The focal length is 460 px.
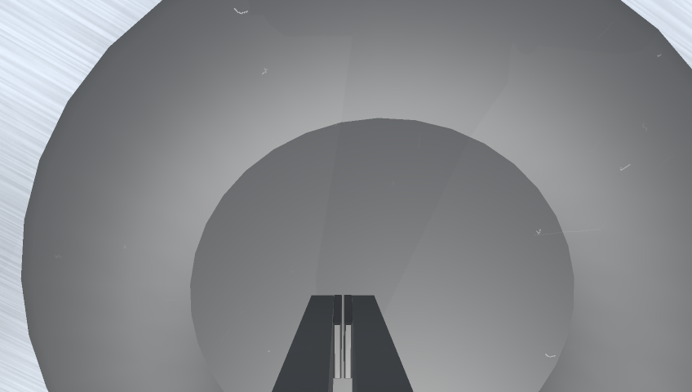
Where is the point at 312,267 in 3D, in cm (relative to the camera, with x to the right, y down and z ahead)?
(-1.0, 2.1, 13.9)

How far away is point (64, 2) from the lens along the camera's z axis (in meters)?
0.125

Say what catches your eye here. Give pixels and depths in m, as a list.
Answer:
- plate [370, 185]: 0.132 m

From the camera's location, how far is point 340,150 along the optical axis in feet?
0.426

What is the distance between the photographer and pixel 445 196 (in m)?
0.133

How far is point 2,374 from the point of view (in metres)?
0.156

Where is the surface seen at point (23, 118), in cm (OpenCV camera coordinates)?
(-9.3, -2.2, 13.3)

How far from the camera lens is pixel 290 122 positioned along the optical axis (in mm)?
126

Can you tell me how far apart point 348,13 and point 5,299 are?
139 mm

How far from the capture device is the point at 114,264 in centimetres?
13.3

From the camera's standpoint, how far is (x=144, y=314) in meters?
0.139

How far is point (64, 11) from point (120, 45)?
0.027 m

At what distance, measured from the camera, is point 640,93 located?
11.5 centimetres

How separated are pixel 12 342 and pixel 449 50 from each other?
164 millimetres

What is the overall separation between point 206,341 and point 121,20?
0.098 metres
